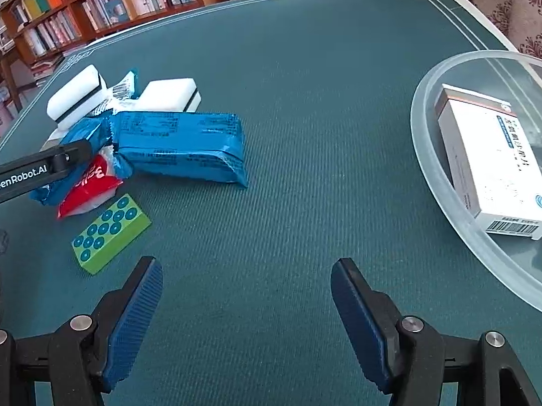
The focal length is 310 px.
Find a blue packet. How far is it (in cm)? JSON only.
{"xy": [178, 144], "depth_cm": 20.1}
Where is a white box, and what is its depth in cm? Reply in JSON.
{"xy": [499, 182], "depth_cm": 12.2}
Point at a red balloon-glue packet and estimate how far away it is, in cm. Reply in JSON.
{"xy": [98, 185], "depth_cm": 22.2}
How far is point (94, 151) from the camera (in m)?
0.232
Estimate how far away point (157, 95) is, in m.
0.270
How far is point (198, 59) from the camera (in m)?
0.362
